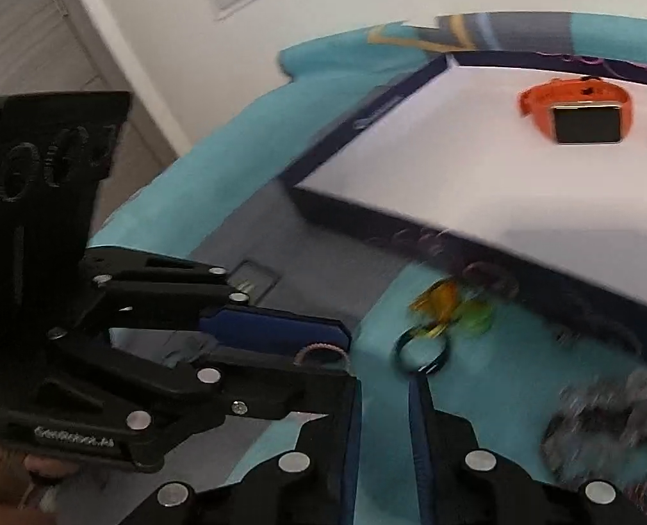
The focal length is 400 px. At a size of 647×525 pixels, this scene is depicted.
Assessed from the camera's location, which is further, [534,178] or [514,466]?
[534,178]

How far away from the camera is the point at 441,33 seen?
333 millimetres

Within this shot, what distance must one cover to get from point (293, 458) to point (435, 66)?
0.966 ft

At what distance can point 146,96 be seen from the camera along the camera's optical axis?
47.93 inches

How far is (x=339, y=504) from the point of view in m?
0.070

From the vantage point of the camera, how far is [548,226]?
15.1 centimetres

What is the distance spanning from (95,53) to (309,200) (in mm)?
1360

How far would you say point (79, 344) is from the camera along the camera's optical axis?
10.7 cm

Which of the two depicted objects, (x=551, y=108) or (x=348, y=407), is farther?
(x=551, y=108)

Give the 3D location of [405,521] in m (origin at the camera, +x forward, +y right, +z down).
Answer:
(0.101, 0.023, 0.081)

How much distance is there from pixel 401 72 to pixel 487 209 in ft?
0.905

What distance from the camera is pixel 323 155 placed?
23.9 centimetres

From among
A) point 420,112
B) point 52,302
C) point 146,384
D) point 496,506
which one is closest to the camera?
point 496,506

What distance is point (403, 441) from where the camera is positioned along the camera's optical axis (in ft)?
0.398

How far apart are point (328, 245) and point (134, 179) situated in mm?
1309

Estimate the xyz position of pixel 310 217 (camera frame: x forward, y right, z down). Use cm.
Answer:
(22.6, -0.8, -2.6)

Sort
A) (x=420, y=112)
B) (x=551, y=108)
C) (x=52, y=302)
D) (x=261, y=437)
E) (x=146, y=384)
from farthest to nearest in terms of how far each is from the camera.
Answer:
1. (x=420, y=112)
2. (x=551, y=108)
3. (x=261, y=437)
4. (x=52, y=302)
5. (x=146, y=384)

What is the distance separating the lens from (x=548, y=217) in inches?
6.09

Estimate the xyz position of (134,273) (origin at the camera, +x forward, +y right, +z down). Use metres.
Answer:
(0.159, -0.083, 0.004)

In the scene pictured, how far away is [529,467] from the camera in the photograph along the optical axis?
0.094 metres

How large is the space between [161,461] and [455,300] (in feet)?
0.397

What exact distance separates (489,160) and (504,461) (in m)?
0.173

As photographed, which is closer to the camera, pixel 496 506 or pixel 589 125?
pixel 496 506
